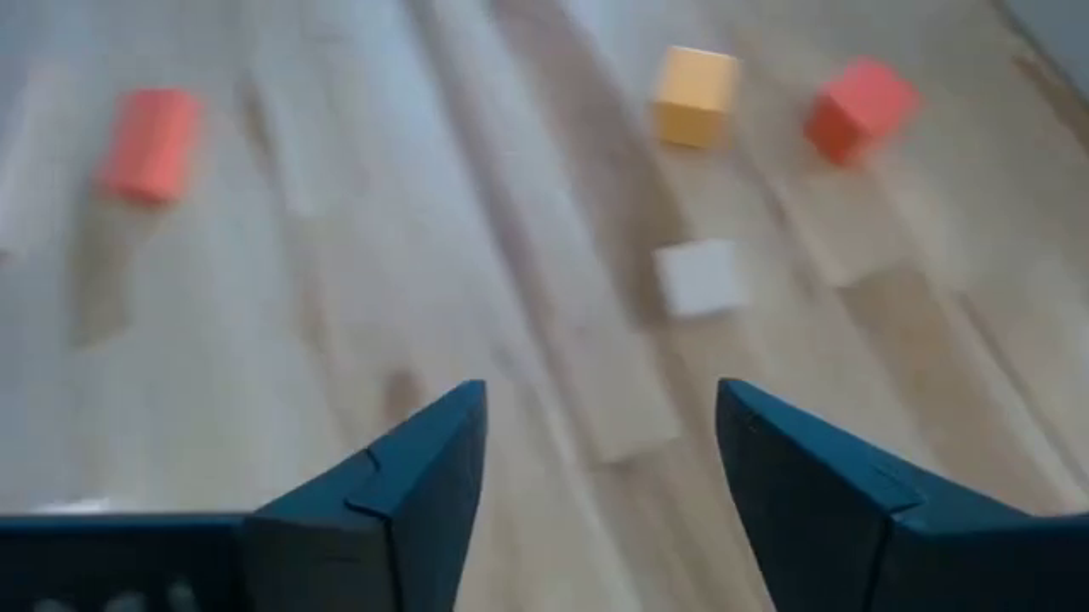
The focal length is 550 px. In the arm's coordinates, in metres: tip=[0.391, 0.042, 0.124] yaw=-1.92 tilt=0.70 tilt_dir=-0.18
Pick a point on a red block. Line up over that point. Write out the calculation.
Red block: pixel (858, 104)
Going straight down, the gripper lands at: (623, 450)
Gap right in the picture: about 0.105 m
Gap up in the picture: about 0.141 m
Picture right, in the arm's axes = (cos(yaw), sin(yaw)) = (cos(-1.92), sin(-1.92)) = (-0.342, -0.940)
Picture up, in the arm's axes = (-sin(yaw), cos(yaw)) = (0.940, -0.342)
Move = gap right * picture right + gap up * picture up = 0.105 * (-0.342, -0.940) + 0.141 * (0.940, -0.342) = (0.097, -0.147) m
Target = tip + move = (0.391, 0.042) + (0.097, -0.147) = (0.488, -0.105) m
Distance to move = sqrt(0.097^2 + (-0.147)^2) = 0.176 m
Lined up already (within 0.02 m)? 0.176 >= 0.02, so no
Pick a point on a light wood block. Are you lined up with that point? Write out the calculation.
Light wood block: pixel (691, 99)
Going straight down, the gripper lands at: (623, 450)
Gap right in the picture: about 0.036 m
Gap up in the picture: about 0.147 m
Picture right, in the arm's axes = (cos(yaw), sin(yaw)) = (cos(-1.92), sin(-1.92)) = (-0.342, -0.940)
Picture up, in the arm's axes = (-sin(yaw), cos(yaw)) = (0.940, -0.342)
Move = gap right * picture right + gap up * picture up = 0.036 * (-0.342, -0.940) + 0.147 * (0.940, -0.342) = (0.126, -0.084) m
Target = tip + move = (0.391, 0.042) + (0.126, -0.084) = (0.517, -0.042) m
Distance to move = sqrt(0.126^2 + (-0.084)^2) = 0.151 m
Lined up (within 0.02 m)? 0.151 >= 0.02, so no
